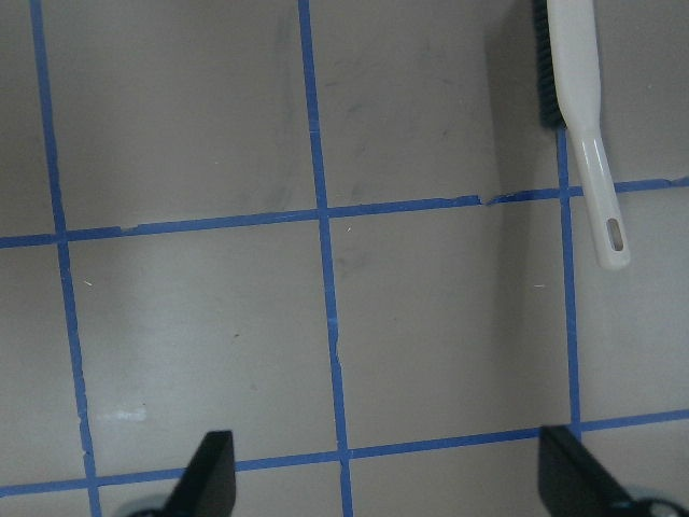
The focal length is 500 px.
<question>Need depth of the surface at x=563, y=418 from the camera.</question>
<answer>50.8 cm</answer>
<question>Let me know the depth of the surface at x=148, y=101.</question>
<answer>46.0 cm</answer>
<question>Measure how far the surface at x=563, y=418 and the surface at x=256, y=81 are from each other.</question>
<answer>45.1 cm</answer>
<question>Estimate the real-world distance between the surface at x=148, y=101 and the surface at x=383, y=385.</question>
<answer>35.1 cm</answer>
